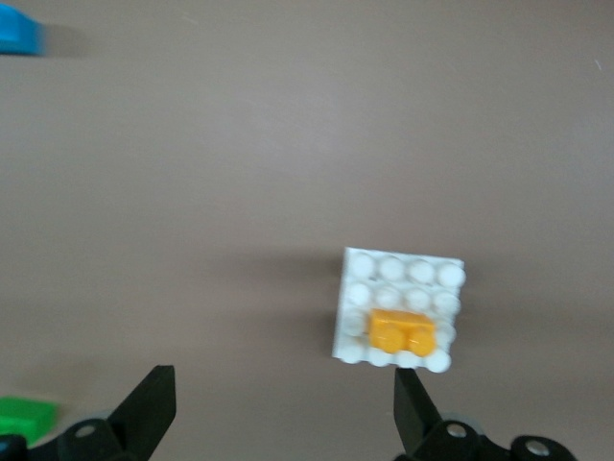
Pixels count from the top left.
Should the camera swing right or left to carry the green brick at x=29, y=418 away from the centre of the view? right
If you cut the photo vertically between the yellow block at x=395, y=330 and the green brick at x=29, y=418, would the green brick at x=29, y=418 be on the left-hand piece? yes
